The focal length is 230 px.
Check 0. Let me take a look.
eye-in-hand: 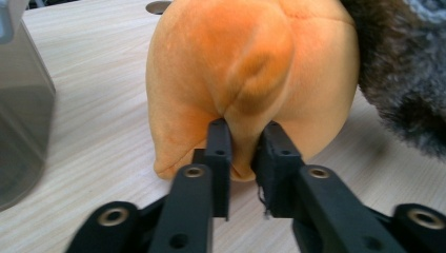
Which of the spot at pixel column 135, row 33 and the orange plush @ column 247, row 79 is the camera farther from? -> the spot at pixel column 135, row 33
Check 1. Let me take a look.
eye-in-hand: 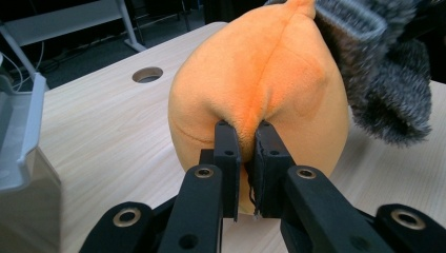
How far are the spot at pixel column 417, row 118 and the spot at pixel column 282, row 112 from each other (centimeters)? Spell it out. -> eleven centimetres
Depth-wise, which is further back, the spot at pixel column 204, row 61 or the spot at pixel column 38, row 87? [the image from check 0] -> the spot at pixel column 38, row 87
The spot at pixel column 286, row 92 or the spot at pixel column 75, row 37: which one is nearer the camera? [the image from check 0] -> the spot at pixel column 286, row 92
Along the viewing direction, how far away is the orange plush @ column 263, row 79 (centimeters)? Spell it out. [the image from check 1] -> ten centimetres
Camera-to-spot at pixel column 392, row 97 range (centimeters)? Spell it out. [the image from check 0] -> eleven centimetres
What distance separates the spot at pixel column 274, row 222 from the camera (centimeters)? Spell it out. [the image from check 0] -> fifteen centimetres
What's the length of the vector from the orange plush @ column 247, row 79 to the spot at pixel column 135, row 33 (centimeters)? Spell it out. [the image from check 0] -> twenty-six centimetres
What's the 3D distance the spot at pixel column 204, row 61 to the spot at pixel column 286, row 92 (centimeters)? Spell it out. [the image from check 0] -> three centimetres
